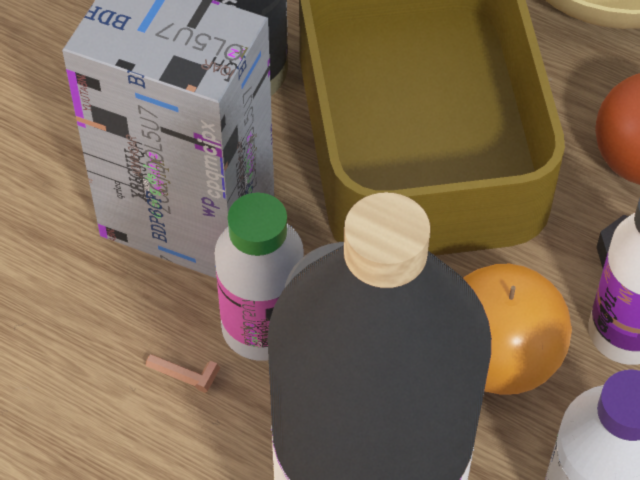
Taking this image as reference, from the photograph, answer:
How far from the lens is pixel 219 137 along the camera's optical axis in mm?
798

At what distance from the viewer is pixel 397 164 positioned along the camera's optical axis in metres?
0.958

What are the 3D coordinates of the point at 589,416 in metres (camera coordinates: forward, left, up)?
(0.750, -0.126, -0.082)

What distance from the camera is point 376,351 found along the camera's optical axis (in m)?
0.587

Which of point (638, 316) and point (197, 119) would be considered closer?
point (197, 119)

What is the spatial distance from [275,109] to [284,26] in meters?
0.055

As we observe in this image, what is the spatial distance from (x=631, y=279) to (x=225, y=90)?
0.229 meters

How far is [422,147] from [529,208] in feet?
0.305

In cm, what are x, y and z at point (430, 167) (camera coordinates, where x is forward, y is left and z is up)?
(95.7, -6.6, 4.3)

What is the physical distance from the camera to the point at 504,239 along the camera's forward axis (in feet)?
3.028

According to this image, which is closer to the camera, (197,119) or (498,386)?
(197,119)

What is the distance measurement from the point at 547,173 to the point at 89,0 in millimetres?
333

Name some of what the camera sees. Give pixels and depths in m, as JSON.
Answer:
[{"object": "box", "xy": [171, 120], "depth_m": 0.803}, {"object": "bin", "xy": [433, 114], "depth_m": 0.979}]

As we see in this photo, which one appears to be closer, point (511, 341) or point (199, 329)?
point (511, 341)

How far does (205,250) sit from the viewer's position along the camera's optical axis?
2.940ft

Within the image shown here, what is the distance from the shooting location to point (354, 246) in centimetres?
56.0

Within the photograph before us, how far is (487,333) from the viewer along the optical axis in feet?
2.058

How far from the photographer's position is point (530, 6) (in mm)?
1030
